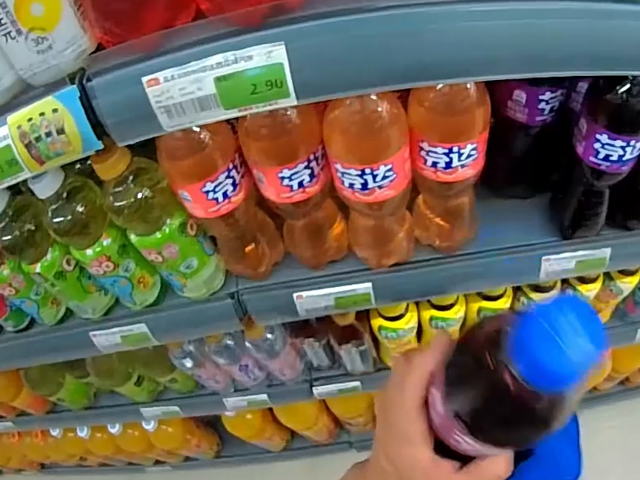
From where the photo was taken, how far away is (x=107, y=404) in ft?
2.87

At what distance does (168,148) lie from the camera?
1.206ft

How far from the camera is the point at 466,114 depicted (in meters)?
0.35

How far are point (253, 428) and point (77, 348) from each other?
51.1cm

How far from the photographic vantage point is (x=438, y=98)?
34.3 cm

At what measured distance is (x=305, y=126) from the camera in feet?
1.21

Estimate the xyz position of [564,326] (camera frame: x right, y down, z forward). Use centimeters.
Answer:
(7.6, 2.7, 14.4)

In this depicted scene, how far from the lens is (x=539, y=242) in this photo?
491mm

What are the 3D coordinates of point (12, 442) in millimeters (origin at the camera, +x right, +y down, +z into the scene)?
(-799, 458, 1025)

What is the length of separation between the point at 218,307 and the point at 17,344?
0.33 metres

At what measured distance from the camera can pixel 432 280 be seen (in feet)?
2.22

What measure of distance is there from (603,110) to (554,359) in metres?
0.28

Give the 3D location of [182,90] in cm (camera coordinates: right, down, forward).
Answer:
(-7.9, -8.3, 26.7)

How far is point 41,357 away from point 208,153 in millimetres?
436

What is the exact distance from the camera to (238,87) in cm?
26.7

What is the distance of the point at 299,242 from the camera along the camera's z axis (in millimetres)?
495
